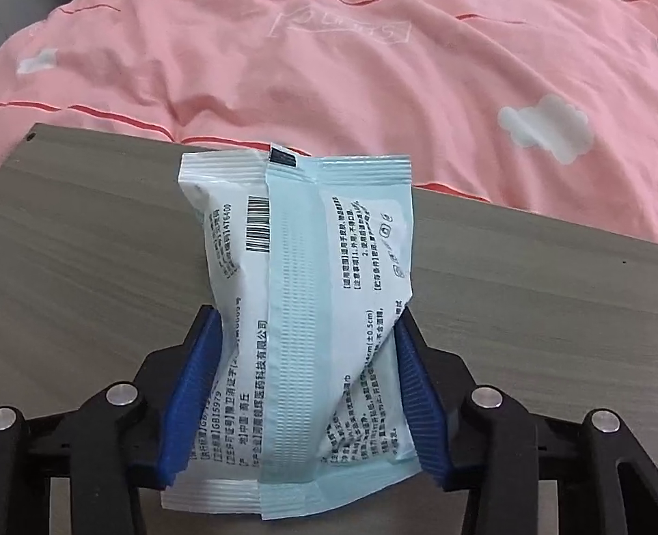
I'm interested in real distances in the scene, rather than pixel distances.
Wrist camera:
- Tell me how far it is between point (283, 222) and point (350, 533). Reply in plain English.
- Close to 9.5 centimetres.
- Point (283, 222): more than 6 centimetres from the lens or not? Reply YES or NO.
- YES
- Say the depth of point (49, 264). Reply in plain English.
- It's 15.8 centimetres away.
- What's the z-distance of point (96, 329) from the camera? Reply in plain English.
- It's about 14.4 centimetres away.
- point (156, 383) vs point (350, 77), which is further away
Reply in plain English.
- It would be point (350, 77).
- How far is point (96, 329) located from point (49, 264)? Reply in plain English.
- Roughly 4.6 centimetres.
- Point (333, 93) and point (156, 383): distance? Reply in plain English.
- Looks like 28.8 centimetres.
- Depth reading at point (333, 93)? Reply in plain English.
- It's roughly 31.5 centimetres from the lens.
